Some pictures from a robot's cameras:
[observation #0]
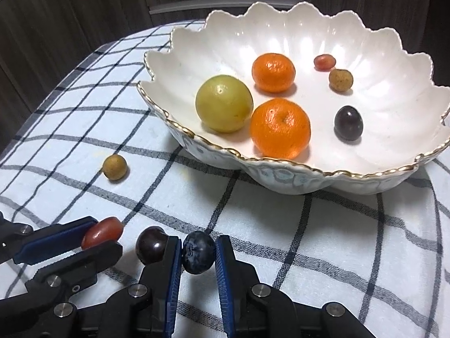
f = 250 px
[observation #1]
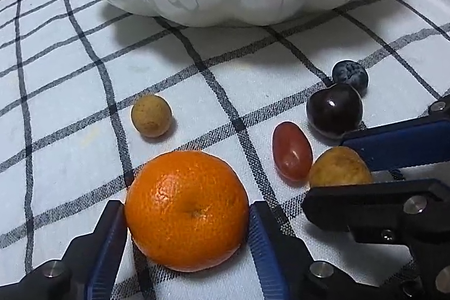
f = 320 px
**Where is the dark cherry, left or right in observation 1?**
Right.

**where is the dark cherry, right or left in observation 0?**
Left.

